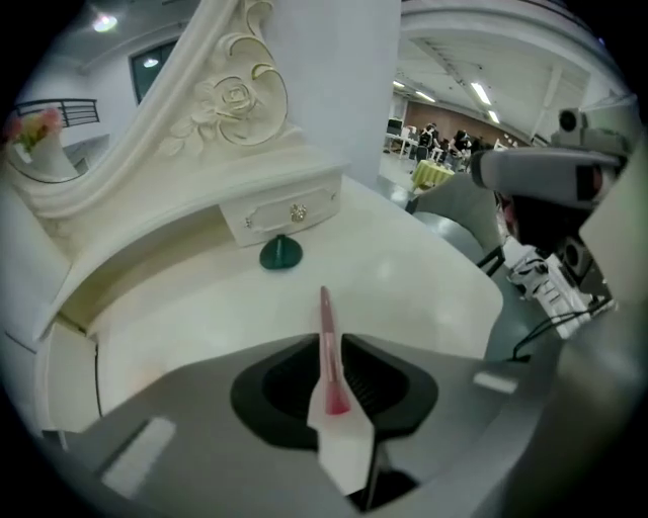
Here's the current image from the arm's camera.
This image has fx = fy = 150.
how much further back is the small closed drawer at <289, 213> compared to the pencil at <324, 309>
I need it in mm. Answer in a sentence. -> From the camera, the small closed drawer at <289, 213> is more distant than the pencil at <324, 309> by 44 mm.
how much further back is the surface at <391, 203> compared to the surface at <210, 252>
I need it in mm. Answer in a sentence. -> From the camera, the surface at <391, 203> is more distant than the surface at <210, 252> by 103 mm.
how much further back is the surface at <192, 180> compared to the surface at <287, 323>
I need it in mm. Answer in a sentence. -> From the camera, the surface at <192, 180> is more distant than the surface at <287, 323> by 23 mm.
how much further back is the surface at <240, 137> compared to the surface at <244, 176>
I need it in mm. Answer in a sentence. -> From the camera, the surface at <240, 137> is more distant than the surface at <244, 176> by 32 mm.
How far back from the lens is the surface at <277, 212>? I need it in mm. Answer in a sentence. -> The range from the camera to the surface at <277, 212> is 185 mm.
